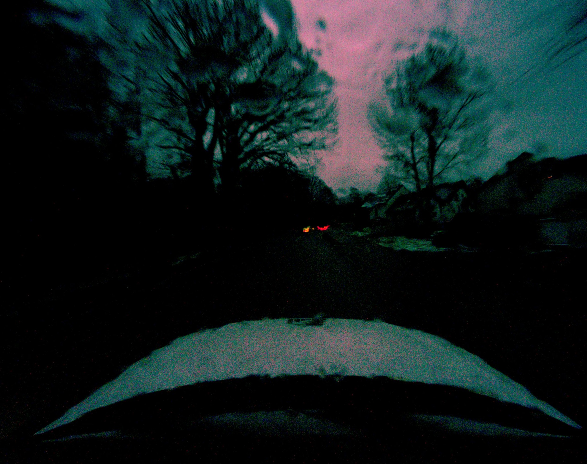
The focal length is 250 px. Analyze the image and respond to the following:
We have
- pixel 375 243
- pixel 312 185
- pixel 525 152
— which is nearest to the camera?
pixel 375 243

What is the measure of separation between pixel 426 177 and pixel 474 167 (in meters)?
4.51

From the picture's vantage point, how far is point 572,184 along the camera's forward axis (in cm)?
2562

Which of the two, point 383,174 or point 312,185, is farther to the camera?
point 383,174

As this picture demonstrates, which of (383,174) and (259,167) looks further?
(383,174)

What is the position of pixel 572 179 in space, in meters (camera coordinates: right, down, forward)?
(30.52, -5.59, 25.59)

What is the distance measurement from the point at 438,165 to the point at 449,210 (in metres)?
46.9

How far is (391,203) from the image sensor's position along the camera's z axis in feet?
188

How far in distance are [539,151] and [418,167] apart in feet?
50.3

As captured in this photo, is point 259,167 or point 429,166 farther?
point 429,166

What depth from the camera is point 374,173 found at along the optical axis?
2466 centimetres

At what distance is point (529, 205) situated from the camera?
28908 mm

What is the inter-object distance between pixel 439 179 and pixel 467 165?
8.75 feet

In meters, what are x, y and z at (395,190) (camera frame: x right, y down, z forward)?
(25.60, -10.15, 59.94)

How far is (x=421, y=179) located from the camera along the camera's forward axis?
2355cm

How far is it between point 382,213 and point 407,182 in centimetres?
3555

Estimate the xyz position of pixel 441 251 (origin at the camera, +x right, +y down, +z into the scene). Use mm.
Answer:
(8527, 1099, 13828)

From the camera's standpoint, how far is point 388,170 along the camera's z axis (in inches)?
952

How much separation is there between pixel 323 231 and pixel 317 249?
63.0m

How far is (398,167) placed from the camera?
1050 inches

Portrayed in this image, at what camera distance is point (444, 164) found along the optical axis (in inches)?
834

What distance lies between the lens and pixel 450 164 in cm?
2223

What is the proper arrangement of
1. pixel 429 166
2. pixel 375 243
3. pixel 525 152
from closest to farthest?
1. pixel 375 243
2. pixel 429 166
3. pixel 525 152
